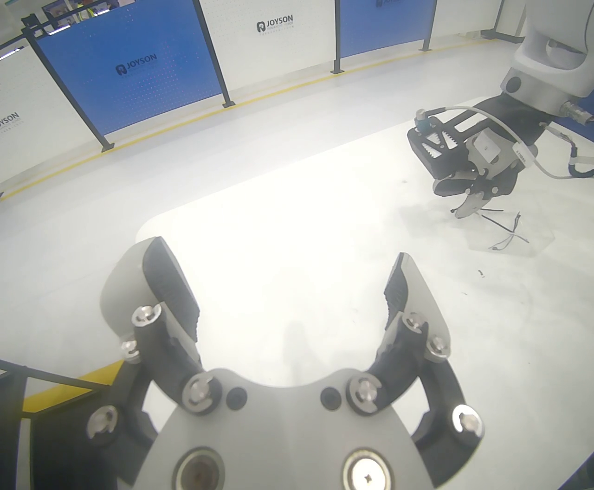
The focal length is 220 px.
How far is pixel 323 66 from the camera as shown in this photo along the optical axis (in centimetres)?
263.0

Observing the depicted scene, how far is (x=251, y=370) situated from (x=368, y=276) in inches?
7.78

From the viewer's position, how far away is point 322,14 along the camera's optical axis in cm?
221.9

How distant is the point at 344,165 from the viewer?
0.47m

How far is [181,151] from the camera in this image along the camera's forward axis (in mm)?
2104

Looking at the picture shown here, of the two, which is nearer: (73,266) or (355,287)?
(355,287)

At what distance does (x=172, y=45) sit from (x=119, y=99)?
76.6cm

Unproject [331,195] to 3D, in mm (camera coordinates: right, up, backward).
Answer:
(83, 96, -428)

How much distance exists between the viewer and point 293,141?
1.90m

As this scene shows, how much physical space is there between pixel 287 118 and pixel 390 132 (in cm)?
193.7

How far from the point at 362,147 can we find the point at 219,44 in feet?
8.48

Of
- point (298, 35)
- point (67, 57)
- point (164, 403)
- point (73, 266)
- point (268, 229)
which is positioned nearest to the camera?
point (164, 403)

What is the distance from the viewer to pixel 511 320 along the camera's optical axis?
25.1 cm

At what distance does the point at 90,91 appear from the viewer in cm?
201.1

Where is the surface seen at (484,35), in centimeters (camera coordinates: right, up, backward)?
(300.3, 319.8, -296.1)

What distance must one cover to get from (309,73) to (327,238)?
308.8 cm

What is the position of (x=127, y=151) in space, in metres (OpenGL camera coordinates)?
(-1.728, 1.001, -2.305)

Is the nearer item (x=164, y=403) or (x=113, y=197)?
(x=164, y=403)

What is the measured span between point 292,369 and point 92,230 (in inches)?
80.01

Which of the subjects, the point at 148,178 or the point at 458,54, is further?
the point at 458,54

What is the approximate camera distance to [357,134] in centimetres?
181.6

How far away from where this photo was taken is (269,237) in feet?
1.27

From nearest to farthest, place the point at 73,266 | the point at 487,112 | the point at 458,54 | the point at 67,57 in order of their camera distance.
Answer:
the point at 487,112 → the point at 73,266 → the point at 67,57 → the point at 458,54
